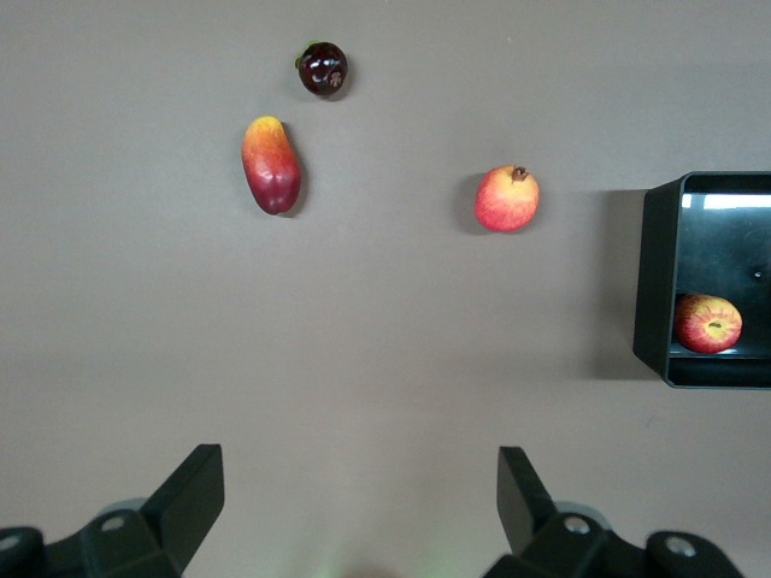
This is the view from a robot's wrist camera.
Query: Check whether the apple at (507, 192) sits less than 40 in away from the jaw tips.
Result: Yep
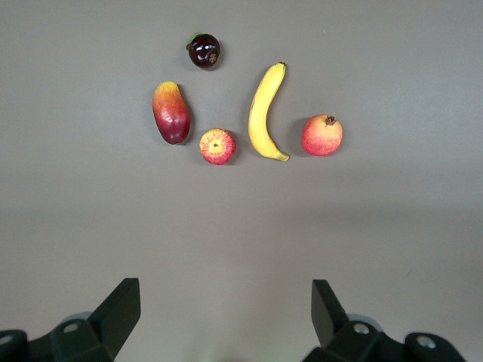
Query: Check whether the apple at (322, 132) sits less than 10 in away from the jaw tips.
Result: Nope
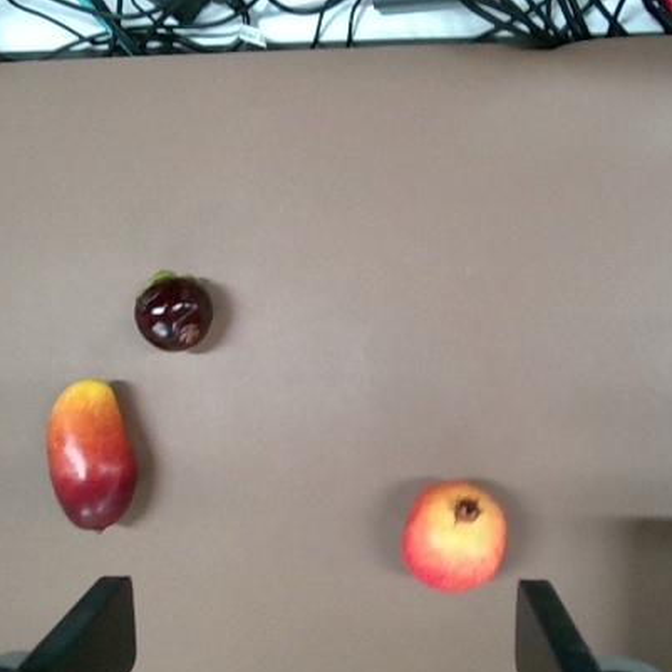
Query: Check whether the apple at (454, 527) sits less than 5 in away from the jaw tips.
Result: Nope
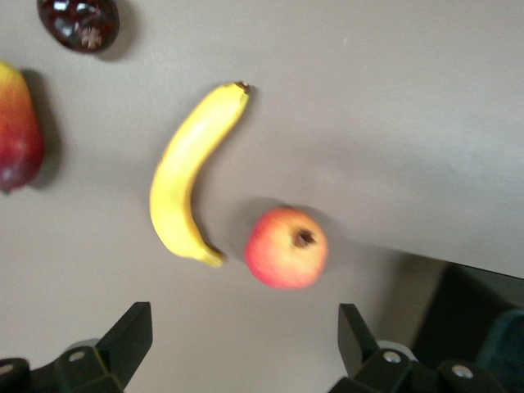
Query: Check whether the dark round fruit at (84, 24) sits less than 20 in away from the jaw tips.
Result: Yep
